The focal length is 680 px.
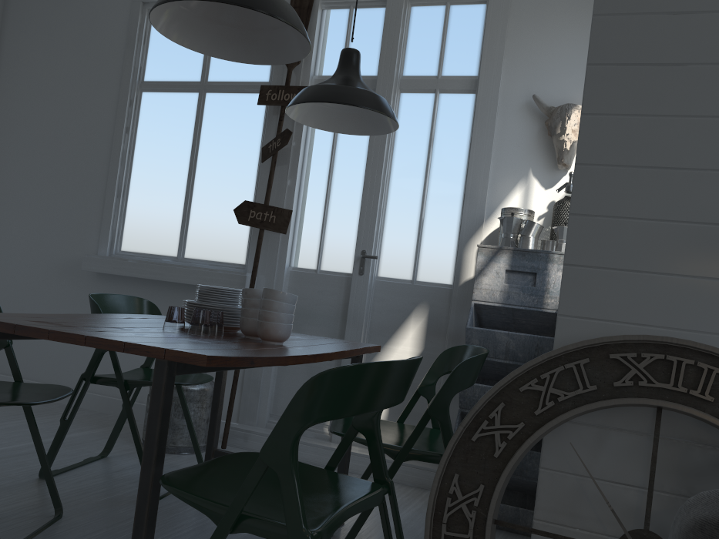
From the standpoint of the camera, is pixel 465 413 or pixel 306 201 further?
pixel 306 201

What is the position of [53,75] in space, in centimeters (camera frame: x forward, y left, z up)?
(589, 260, 165)

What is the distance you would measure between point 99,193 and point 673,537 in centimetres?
516

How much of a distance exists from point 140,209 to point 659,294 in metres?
4.50

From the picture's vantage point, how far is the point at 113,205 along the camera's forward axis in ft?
18.2

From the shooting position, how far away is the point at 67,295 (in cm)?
564

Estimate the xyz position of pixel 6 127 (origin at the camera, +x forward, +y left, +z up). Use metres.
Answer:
(6.03, 3.08, 1.24)

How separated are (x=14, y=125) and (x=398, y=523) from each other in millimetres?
5384

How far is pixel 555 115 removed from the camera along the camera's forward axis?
4.20m

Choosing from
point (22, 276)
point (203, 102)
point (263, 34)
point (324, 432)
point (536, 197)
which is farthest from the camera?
point (22, 276)

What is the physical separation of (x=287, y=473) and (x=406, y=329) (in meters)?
3.05

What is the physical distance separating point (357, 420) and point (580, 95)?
9.80 feet

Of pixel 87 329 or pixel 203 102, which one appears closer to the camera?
pixel 87 329

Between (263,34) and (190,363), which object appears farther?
(263,34)

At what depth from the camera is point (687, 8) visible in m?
1.92

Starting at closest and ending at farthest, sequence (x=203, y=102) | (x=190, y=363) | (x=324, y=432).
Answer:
(x=190, y=363) → (x=324, y=432) → (x=203, y=102)

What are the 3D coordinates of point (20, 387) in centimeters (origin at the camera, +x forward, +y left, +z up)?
(298, 147, -51)

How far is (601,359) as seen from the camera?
1.86 metres

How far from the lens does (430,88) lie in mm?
4709

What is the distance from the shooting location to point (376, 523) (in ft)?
11.5

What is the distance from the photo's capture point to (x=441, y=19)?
15.6ft

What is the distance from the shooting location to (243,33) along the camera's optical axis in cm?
306

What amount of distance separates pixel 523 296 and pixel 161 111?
340 cm
